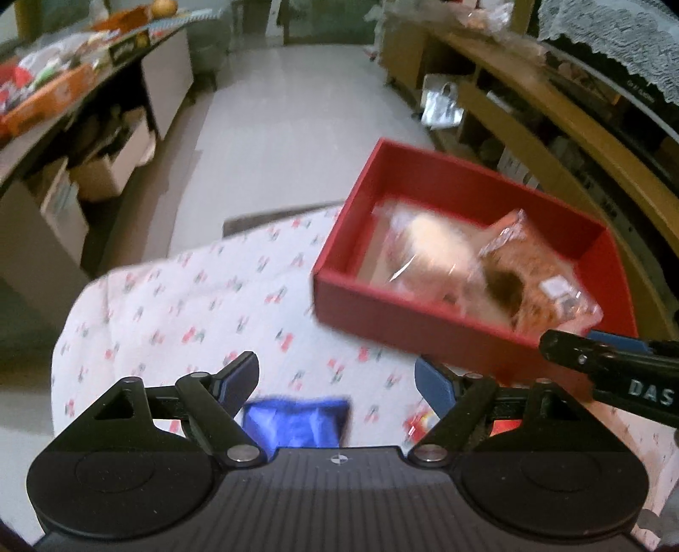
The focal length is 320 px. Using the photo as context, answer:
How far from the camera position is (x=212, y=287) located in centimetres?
26.6

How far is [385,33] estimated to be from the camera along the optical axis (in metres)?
1.09

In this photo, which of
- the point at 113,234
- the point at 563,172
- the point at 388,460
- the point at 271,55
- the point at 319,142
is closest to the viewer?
the point at 388,460

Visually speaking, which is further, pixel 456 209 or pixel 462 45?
pixel 462 45

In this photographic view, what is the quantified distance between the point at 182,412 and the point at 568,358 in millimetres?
173

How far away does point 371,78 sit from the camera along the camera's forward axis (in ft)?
4.44

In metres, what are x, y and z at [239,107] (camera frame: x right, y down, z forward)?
(-0.404, -0.724, 1.093)

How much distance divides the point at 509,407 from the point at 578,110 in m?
0.61

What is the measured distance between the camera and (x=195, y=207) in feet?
2.42

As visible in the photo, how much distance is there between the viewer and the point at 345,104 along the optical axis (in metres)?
1.13

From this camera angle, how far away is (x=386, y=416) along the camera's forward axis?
217mm

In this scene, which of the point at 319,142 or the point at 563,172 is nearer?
the point at 563,172

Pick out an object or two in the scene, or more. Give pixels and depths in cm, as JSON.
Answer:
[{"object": "orange-brown snack packet", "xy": [535, 272], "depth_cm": 23.0}, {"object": "red box", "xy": [425, 316], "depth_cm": 19.7}, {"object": "red packet", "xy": [420, 421], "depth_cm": 21.5}, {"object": "pale round cake", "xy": [433, 251], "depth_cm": 21.5}, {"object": "blue packet", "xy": [297, 421], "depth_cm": 19.7}, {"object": "cherry-print cloth", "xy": [178, 306], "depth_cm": 25.1}]

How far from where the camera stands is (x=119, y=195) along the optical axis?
55.7 cm

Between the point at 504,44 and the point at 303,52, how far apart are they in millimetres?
1529

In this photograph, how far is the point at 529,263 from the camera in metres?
0.23

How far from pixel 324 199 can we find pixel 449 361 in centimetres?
61.7

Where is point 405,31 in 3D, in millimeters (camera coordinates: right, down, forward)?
(253, -986, 913)
